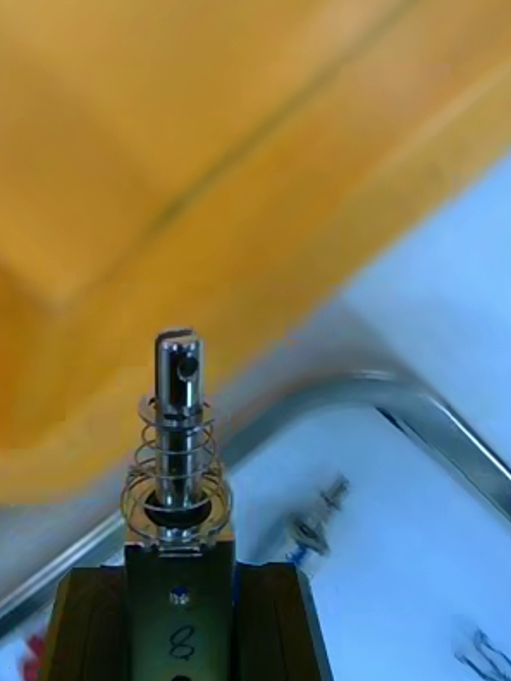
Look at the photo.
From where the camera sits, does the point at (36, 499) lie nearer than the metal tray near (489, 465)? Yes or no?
Yes.

